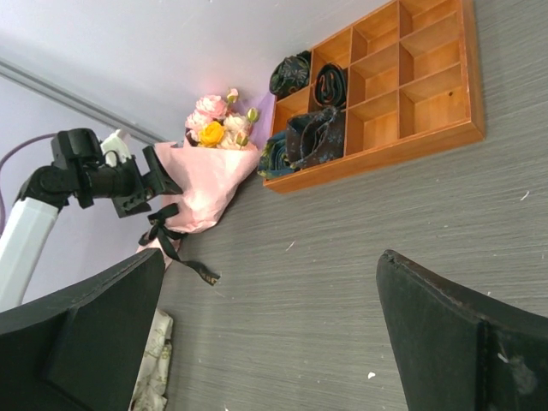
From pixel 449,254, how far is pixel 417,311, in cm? 36.6 centimetres
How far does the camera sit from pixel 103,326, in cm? 9.7 centimetres
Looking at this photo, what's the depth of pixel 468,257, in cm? 41.7 centimetres
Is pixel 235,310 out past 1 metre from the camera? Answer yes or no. no
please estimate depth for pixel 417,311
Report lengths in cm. 10.6 centimetres
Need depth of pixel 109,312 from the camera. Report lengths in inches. 4.0 inches
